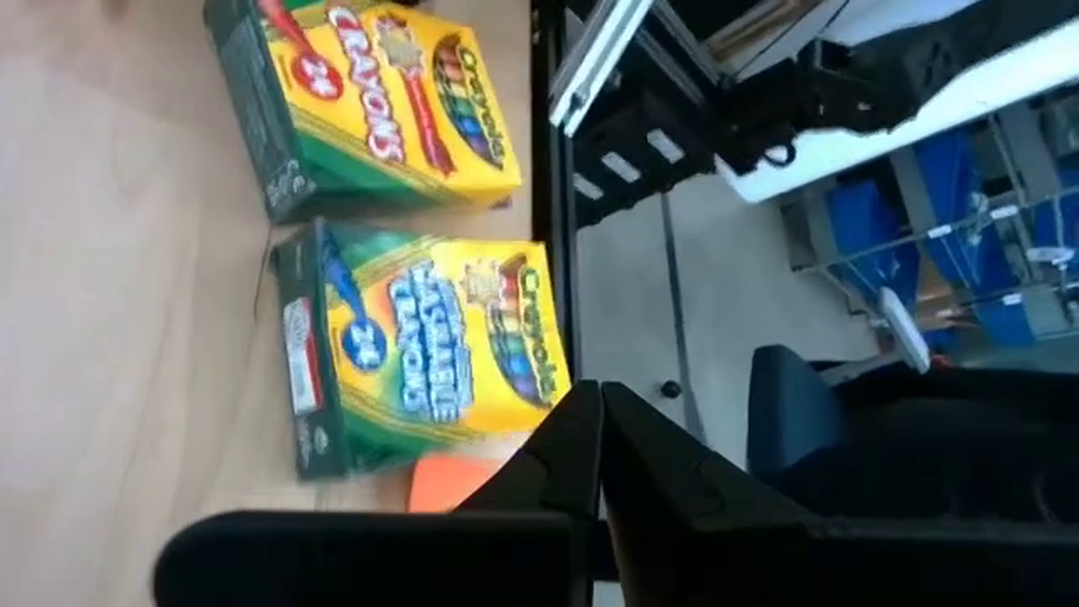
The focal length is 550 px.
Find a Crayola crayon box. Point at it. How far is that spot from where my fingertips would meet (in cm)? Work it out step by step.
Where the fingertips would meet: pixel (595, 404), depth ≈ 11.0 cm
Crayola crayon box: pixel (361, 90), depth ≈ 17.6 cm
Ahead = object depth − fingertip depth = 17.6 − 11.0 = 6.6 cm
Right of the fingertips ≈ -6.9 cm
Down from the fingertips ≈ -9.0 cm
Distance = √(ahead² + right² + down²) = √(6.6² + (-6.9)² + (-9.0)²) = 13.1 cm
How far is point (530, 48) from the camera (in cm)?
31.9
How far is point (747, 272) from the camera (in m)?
2.963
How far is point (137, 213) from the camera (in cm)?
14.4
